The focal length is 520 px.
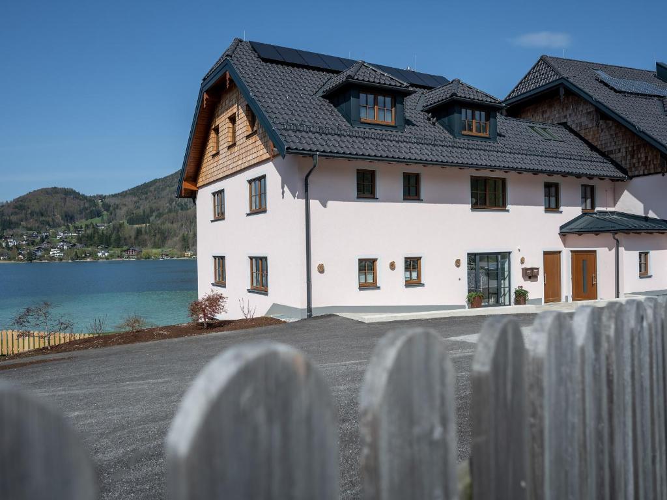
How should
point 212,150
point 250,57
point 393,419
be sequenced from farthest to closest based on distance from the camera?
point 212,150
point 250,57
point 393,419

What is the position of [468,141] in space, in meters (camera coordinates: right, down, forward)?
(5.11, -4.10, 19.47)

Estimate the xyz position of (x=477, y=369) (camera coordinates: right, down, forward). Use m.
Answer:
(0.46, 0.38, 1.63)

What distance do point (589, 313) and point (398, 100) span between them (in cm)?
1726

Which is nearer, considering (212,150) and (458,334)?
(458,334)

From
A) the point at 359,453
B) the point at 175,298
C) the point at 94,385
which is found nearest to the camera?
the point at 359,453

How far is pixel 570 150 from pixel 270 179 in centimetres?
1336

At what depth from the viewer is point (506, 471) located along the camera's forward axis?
66.6 inches

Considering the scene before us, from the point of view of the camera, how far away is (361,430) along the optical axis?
132 centimetres

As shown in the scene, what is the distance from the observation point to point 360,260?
55.5ft

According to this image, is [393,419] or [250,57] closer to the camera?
[393,419]

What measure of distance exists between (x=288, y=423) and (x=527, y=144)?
22.3 m

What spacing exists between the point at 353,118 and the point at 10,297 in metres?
50.8

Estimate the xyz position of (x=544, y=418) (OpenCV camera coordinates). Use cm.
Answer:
(74, 59, 181)

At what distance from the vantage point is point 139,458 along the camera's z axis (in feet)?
15.6

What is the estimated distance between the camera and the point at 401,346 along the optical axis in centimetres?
138

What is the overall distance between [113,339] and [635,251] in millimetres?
19954

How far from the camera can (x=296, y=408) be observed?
120cm

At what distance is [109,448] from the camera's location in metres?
5.07

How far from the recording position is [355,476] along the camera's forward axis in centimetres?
421

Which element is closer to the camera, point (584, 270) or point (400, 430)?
point (400, 430)

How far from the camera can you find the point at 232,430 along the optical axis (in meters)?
1.09

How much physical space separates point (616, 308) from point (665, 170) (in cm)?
2198
